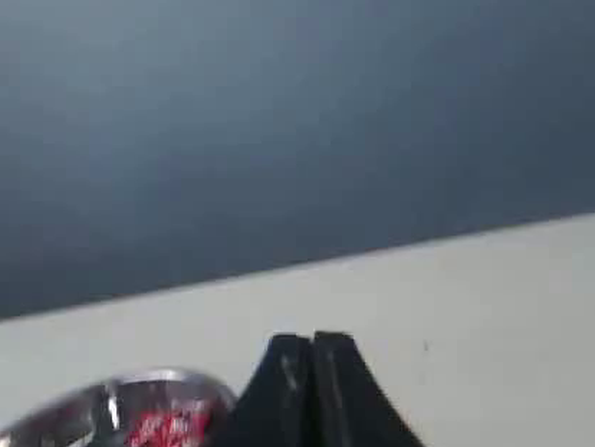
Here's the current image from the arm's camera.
[request] What depth does the camera see the point at (209,385) at?
[a] 84.6 cm
[b] 51.6 cm
[c] 31.4 cm
[reply] [b]
[request] I need to know which of the point at (362,298) and the point at (180,209) is farther from the camera.
[a] the point at (180,209)
[b] the point at (362,298)
[reply] [a]
[request] How far apart are the point at (529,404) and the point at (480,444) in real space, point to point?
[a] 9.2 cm
[b] 4.6 cm
[c] 1.2 cm
[d] 2.4 cm
[reply] [b]
[request] When you look at this picture and think about how far things are from the camera, which would you say is nearer, the point at (529,404) or the point at (433,170)?
[a] the point at (433,170)
[b] the point at (529,404)
[reply] [b]
[request] How far away from the viewer does the point at (480,444) sit?
[a] 43.7 cm
[b] 25.9 cm
[reply] [a]
[request] please estimate depth for the point at (305,328)
[a] 104.4 cm
[b] 62.0 cm
[reply] [b]
